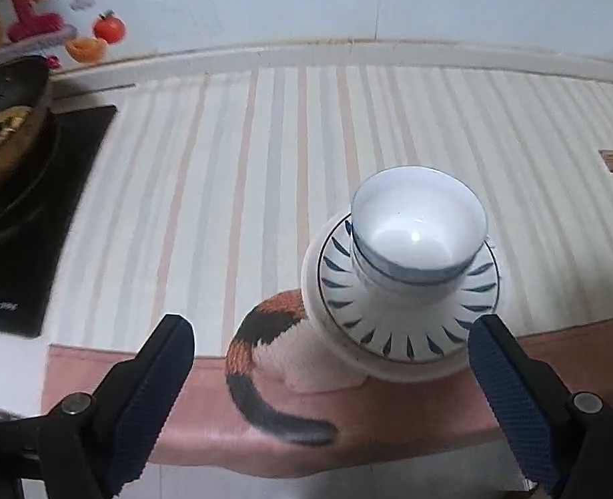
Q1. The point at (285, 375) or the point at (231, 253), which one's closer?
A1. The point at (285, 375)

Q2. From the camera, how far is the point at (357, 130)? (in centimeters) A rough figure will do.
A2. ~57 cm

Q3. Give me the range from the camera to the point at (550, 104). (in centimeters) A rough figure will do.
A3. ~59 cm

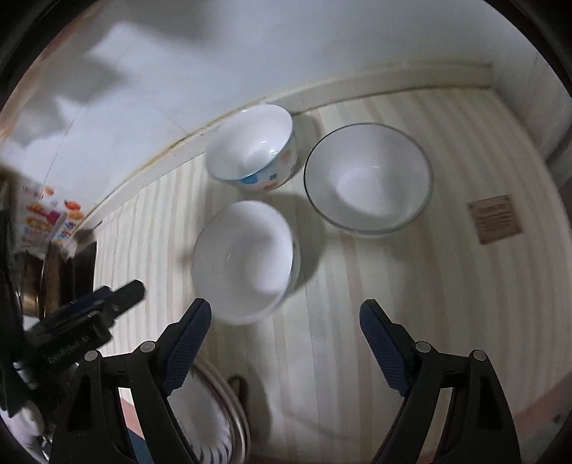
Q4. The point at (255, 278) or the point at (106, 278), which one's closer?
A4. The point at (255, 278)

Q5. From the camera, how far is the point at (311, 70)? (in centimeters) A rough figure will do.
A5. ~24 cm

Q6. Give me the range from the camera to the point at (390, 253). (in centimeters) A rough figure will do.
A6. ~21 cm

